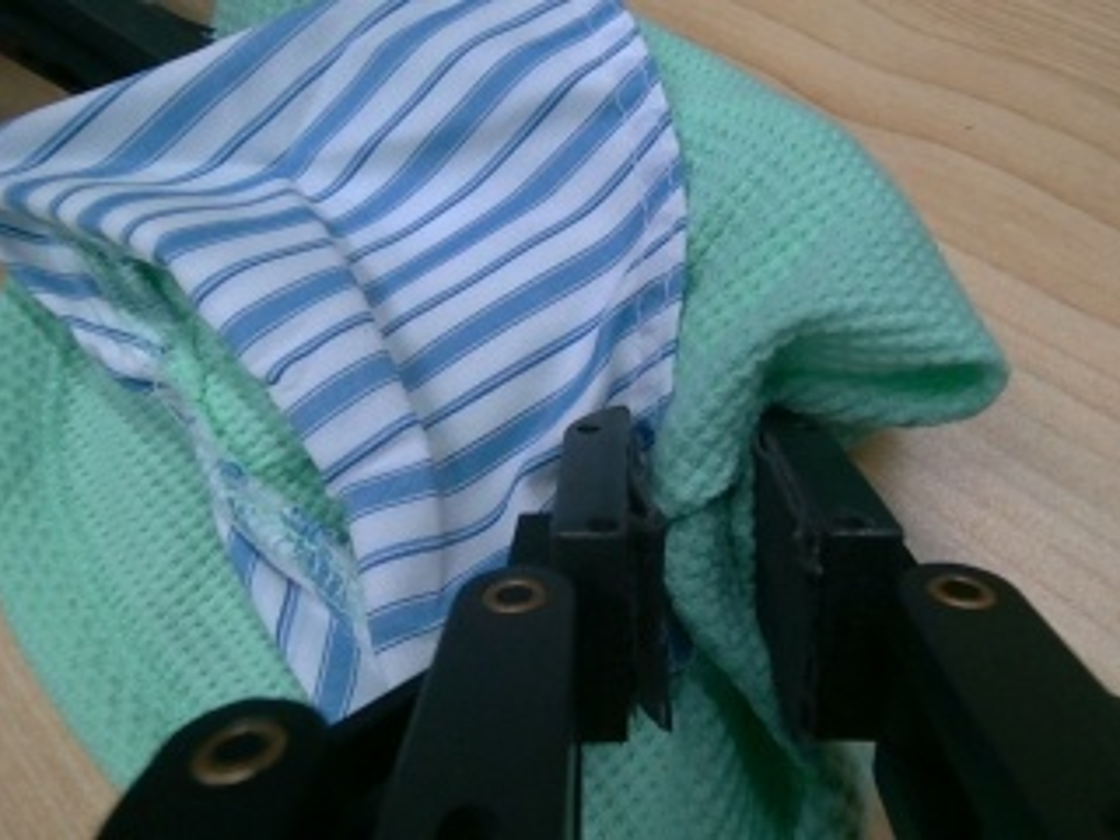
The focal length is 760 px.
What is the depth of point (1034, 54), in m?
0.15
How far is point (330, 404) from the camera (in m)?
0.09
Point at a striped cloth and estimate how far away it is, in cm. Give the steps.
Pixel: (386, 180)
Edge pixels: (179, 415), (654, 68)
Size in the image = sqrt((654 - 179)**2 + (415 - 68)**2) = 588 px
Physical size ~ 8.1 cm
Depth = focal length * physical size / size in the image = 760 * 8.1 / 588 = 10.5 cm
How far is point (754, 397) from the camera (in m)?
0.09
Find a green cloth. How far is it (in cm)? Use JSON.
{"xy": [834, 330], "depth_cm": 8.3}
